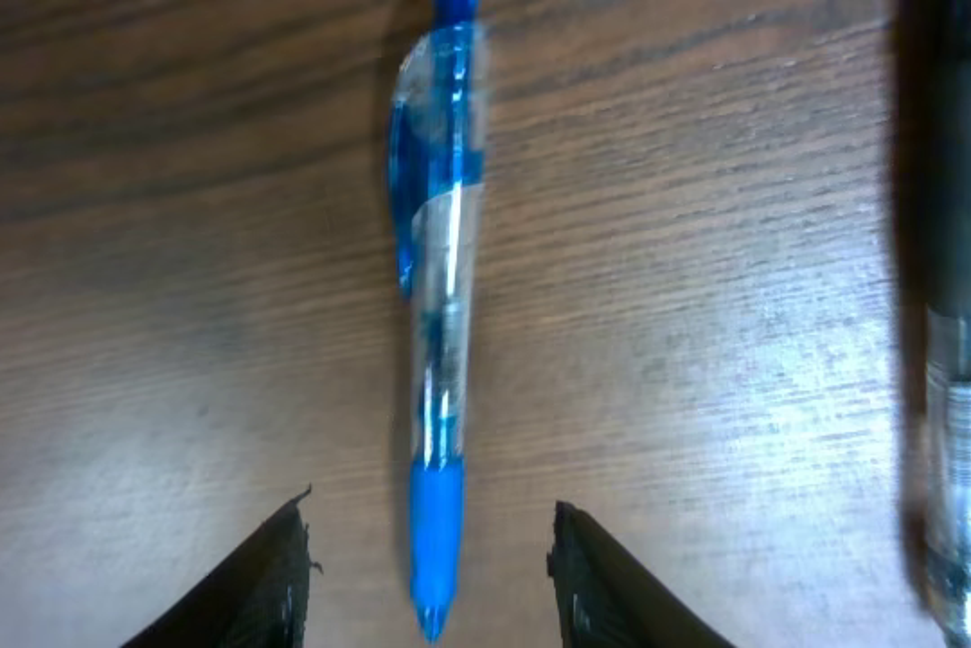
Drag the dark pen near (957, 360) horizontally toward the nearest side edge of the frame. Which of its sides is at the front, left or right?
right
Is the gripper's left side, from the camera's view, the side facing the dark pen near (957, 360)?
no
